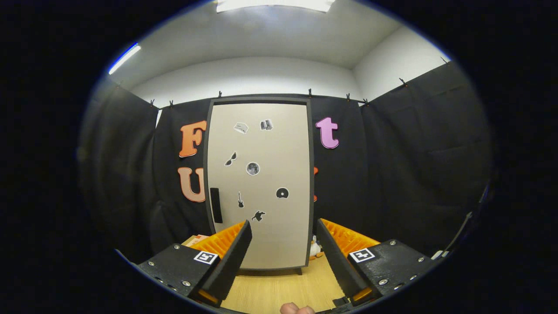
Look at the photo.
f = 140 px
### The spot at (224, 135) closer than the spot at (200, 74)?
Yep.

### I'd like to know which is nearer the camera: the spot at (165, 130) or the tall beige shoe cabinet located at (266, 144).
the tall beige shoe cabinet located at (266, 144)

### Is the dark vertical handle located at (215, 204) nearer the camera than the spot at (277, 60), or is it the reverse?
I'd say the dark vertical handle located at (215, 204).

